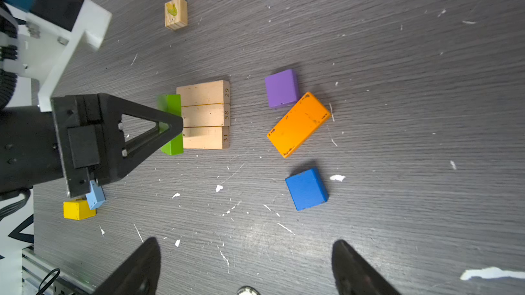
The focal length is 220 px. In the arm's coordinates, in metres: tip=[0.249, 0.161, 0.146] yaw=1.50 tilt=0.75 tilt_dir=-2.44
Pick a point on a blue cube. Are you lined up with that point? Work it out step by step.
Blue cube: at (306, 189)
Spot straight below the gripper: (315, 190)
Error right in the picture ≈ -0.008 m
Error up in the picture ≈ 0.000 m
Picture right, in the arm's axes = (cos(yaw), sin(yaw)) = (cos(1.50), sin(1.50)) = (0.071, 0.997)
Picture up, in the arm's axes = (-sin(yaw), cos(yaw)) = (-0.997, 0.071)
Move = error right × picture right + error up × picture up = -0.008 × (0.071, 0.997) + 0.000 × (-0.997, 0.071) = (-0.001, -0.008) m
New position = tip + move = (0.249, 0.161) + (-0.001, -0.008) = (0.248, 0.153) m
Distance to move = √((-0.001)² + (-0.008)²) = 0.008 m
Lined up (within 0.02 m)? 0.008 < 0.02, so yes
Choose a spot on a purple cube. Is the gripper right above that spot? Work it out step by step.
Purple cube: at (281, 88)
Spot straight below the gripper: (315, 190)
Error right in the picture ≈ -0.030 m
Error up in the picture ≈ 0.090 m
Picture right, in the arm's axes = (cos(yaw), sin(yaw)) = (cos(1.50), sin(1.50)) = (0.071, 0.997)
Picture up, in the arm's axes = (-sin(yaw), cos(yaw)) = (-0.997, 0.071)
Move = error right × picture right + error up × picture up = -0.030 × (0.071, 0.997) + 0.090 × (-0.997, 0.071) = (-0.092, -0.024) m
New position = tip + move = (0.249, 0.161) + (-0.092, -0.024) = (0.157, 0.137) m
Distance to move = √((-0.092)² + (-0.024)²) = 0.095 m
Lined up (within 0.02 m)? 0.095 ≥ 0.02, so no
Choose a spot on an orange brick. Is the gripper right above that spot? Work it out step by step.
Orange brick: at (298, 124)
Spot straight below the gripper: (315, 190)
Error right in the picture ≈ -0.016 m
Error up in the picture ≈ 0.056 m
Picture right, in the arm's axes = (cos(yaw), sin(yaw)) = (cos(1.50), sin(1.50)) = (0.071, 0.997)
Picture up, in the arm's axes = (-sin(yaw), cos(yaw)) = (-0.997, 0.071)
Move = error right × picture right + error up × picture up = -0.016 × (0.071, 0.997) + 0.056 × (-0.997, 0.071) = (-0.057, -0.012) m
New position = tip + move = (0.249, 0.161) + (-0.057, -0.012) = (0.192, 0.149) m
Distance to move = √((-0.057)² + (-0.012)²) = 0.058 m
Lined up (within 0.02 m)? 0.058 ≥ 0.02, so no
